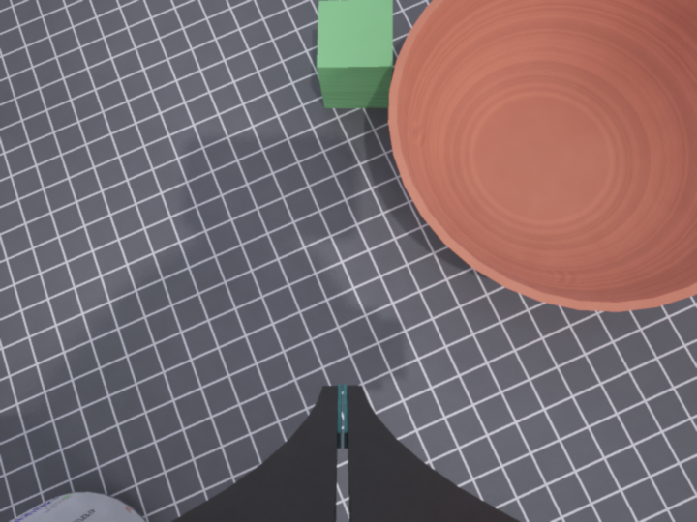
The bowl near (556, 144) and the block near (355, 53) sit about 9.7 cm from each other.
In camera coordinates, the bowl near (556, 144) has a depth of 17.5 cm.
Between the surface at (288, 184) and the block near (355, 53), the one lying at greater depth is the surface at (288, 184).
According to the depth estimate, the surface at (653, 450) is 15.7 cm from the camera.
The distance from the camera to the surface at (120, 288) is 17.8 cm.
